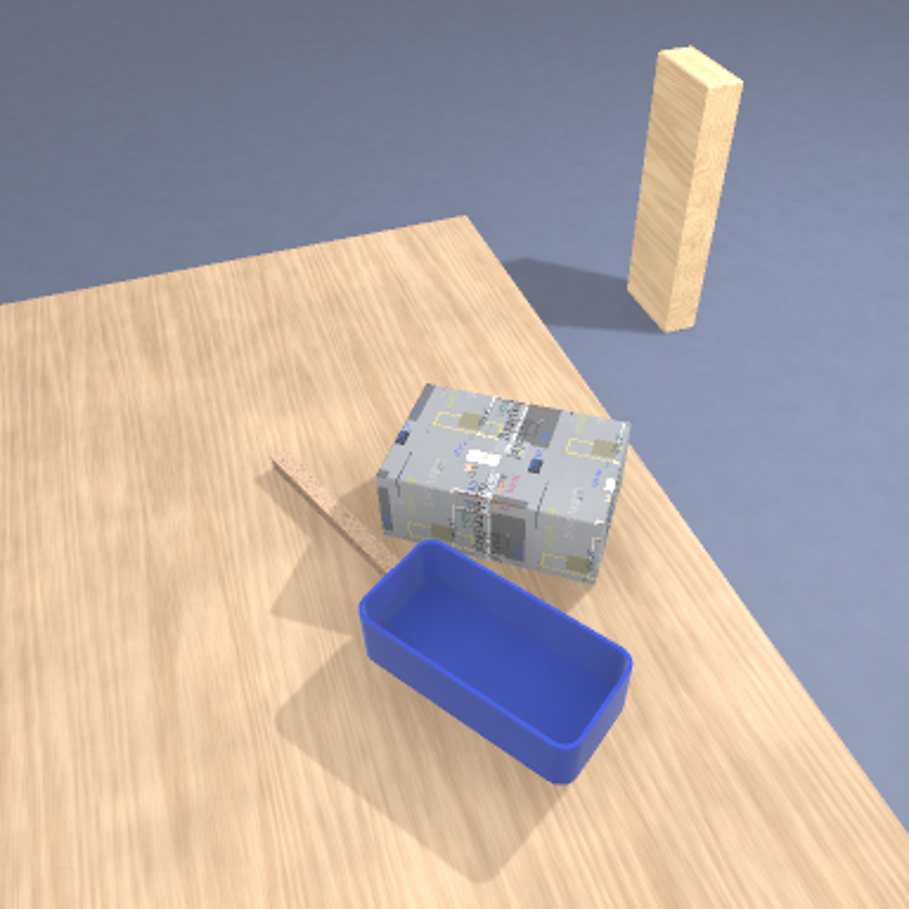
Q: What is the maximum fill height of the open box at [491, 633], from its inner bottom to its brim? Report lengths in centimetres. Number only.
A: 3.4
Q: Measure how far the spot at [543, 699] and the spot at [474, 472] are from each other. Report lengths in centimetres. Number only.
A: 12.8
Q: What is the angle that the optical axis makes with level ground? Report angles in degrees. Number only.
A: 45
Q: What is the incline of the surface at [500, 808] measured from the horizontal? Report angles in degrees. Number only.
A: 0
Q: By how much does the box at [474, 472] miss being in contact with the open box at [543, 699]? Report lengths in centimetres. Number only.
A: 2.2
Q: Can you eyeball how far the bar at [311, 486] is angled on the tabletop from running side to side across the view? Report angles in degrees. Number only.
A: 50
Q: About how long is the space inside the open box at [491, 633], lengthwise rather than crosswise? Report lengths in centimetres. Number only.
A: 12.8
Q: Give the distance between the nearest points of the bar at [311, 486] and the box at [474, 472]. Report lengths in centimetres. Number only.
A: 0.8
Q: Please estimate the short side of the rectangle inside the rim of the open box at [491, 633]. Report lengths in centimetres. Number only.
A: 5.8
